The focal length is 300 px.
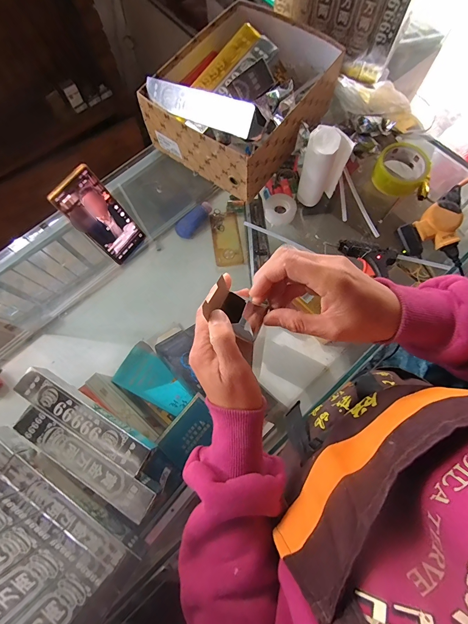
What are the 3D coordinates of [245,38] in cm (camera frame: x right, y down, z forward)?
(2.0, -47.2, 51.1)

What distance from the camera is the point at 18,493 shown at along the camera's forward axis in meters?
0.40

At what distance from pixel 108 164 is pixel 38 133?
0.26 m

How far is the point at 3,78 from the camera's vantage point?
3.626ft

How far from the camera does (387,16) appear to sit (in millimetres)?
519

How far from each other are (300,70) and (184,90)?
28.3 centimetres

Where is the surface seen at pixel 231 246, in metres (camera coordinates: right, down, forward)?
(-0.006, -0.174, 0.790)

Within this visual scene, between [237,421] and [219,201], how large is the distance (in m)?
0.70

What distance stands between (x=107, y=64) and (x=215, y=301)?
4.305 ft

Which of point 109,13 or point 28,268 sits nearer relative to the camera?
point 109,13

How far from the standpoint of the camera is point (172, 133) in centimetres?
51.9

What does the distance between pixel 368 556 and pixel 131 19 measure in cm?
178.0

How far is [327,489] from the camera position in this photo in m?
0.23

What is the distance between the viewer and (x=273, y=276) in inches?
9.64

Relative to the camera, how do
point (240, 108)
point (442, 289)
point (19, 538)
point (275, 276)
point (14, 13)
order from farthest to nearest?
point (14, 13) → point (240, 108) → point (19, 538) → point (442, 289) → point (275, 276)

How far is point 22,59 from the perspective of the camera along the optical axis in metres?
1.08

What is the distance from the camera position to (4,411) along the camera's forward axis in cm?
70.1

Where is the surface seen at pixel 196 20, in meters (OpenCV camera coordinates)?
(-0.123, -0.954, 0.970)

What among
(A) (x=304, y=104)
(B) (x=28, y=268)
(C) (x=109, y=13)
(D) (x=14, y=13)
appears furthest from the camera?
(B) (x=28, y=268)

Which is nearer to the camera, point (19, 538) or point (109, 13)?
point (19, 538)

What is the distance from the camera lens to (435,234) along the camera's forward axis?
0.52 m

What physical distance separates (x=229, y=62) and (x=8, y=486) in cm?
74.7
